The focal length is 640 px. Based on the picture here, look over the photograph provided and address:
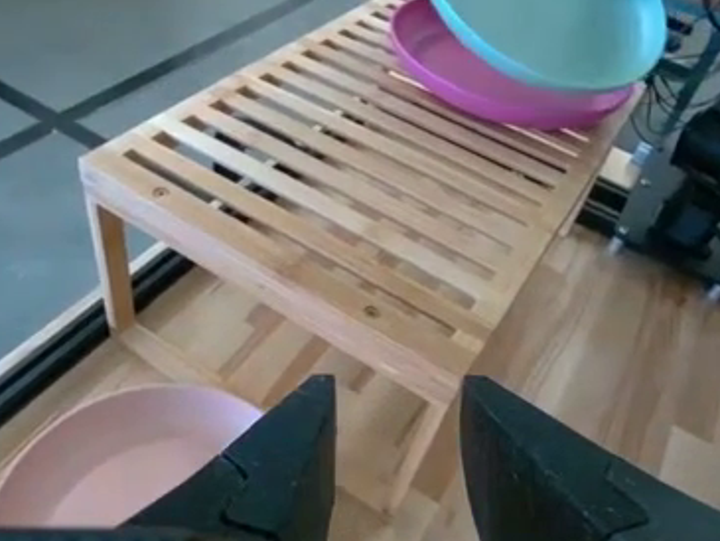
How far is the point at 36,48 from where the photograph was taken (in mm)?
2397

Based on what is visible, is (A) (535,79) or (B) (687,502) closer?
(B) (687,502)

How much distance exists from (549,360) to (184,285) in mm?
318

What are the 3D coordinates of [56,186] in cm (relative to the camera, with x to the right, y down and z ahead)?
(-89.9, -24.7, 187.7)

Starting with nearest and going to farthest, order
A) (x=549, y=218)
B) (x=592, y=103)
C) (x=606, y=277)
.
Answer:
(x=549, y=218), (x=592, y=103), (x=606, y=277)

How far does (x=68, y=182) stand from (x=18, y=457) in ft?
5.55

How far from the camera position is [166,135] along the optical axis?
0.41 metres

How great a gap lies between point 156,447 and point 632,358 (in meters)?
0.41

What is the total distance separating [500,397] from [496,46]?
0.40 m

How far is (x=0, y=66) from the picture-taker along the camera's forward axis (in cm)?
228.1

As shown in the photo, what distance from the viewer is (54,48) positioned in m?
2.42

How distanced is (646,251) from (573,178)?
27.2 centimetres

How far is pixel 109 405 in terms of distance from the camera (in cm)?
42.1

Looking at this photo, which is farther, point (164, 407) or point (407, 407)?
point (407, 407)

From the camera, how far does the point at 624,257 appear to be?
2.183 ft

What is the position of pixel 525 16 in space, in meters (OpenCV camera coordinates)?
(0.123, -0.188, 0.483)

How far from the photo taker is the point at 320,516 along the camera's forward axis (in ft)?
0.27

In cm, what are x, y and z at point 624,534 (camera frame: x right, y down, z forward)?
(2.4, 2.4, 5.8)

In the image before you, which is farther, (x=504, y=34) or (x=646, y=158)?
(x=646, y=158)

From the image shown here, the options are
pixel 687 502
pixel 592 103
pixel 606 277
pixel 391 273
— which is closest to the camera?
pixel 687 502

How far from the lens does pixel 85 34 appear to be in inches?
99.52

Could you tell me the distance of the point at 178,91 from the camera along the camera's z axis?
2344 millimetres

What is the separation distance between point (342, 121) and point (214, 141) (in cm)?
9.1
